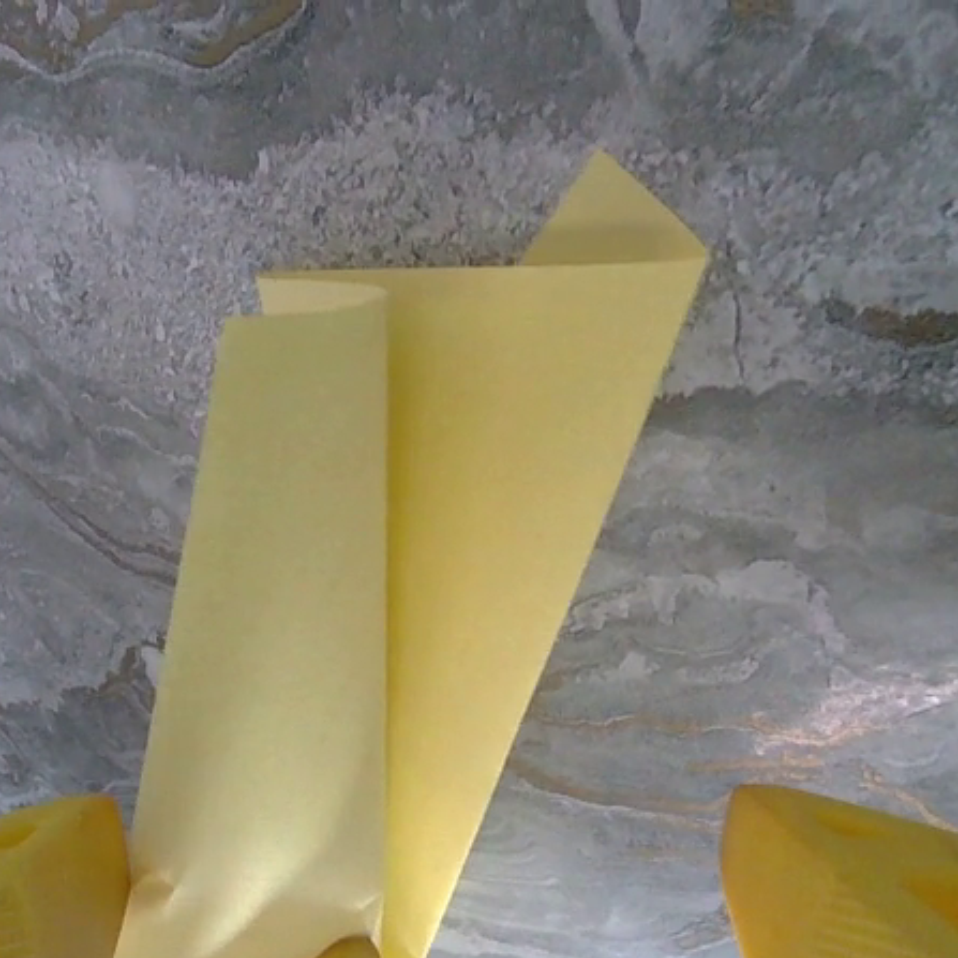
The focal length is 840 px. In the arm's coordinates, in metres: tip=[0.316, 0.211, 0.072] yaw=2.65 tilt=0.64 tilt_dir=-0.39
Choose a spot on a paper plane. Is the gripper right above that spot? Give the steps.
Paper plane: pixel (457, 536)
Spot straight below the gripper: (631, 597)
Gap right in the picture ≈ -0.024 m
Gap up in the picture ≈ 0.010 m
Picture right, in the arm's axes = (cos(yaw), sin(yaw)) = (cos(2.65), sin(2.65)) = (-0.882, 0.472)
Picture up, in the arm's axes = (-sin(yaw), cos(yaw)) = (-0.472, -0.882)
Move = gap right · picture right + gap up · picture up = -0.024 · (-0.882, 0.472) + 0.010 · (-0.472, -0.882) = (0.016, -0.020) m
Target = tip + move = (0.316, 0.211) + (0.016, -0.020) = (0.332, 0.191) m
Distance to move = √(0.016² + (-0.020)²) = 0.026 m
Lined up (within 0.02 m)? 0.026 ≥ 0.02, so no
